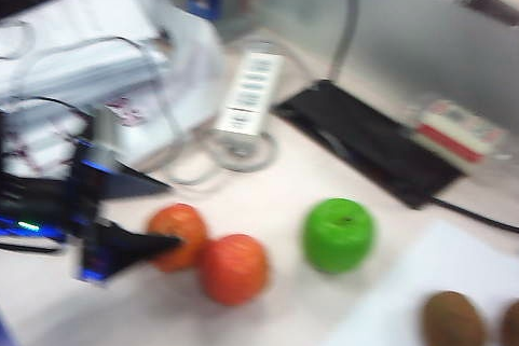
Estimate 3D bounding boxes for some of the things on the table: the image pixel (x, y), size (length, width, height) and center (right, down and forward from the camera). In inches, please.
1. green apple: [339, 233]; [2.7, 2.6, 2.8]; [3.2, 3.1, 21.3] in

